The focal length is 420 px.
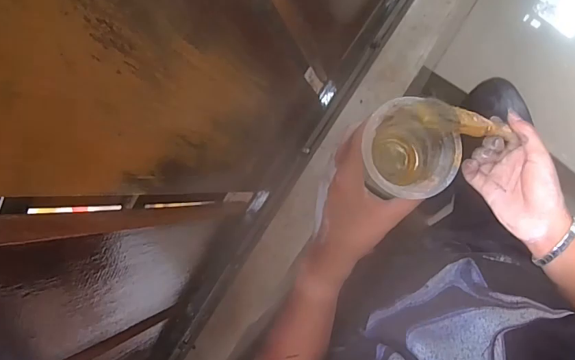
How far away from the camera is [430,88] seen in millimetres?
998

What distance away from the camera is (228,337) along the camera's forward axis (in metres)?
0.713

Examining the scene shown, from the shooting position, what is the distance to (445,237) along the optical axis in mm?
536

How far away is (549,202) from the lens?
1.114ft

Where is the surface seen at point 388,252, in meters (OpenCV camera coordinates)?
(0.139, 0.100, 0.563)

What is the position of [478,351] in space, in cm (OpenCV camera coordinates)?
(13.8, 12.5, 26.6)

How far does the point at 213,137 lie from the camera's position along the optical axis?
1.080 feet

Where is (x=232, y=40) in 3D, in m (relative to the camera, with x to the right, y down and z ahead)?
(-0.037, -0.091, 0.264)

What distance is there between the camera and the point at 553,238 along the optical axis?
34.3 centimetres

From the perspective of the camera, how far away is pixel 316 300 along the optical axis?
1.313 feet

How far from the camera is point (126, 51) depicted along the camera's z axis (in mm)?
182

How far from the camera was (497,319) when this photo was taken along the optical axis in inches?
11.40
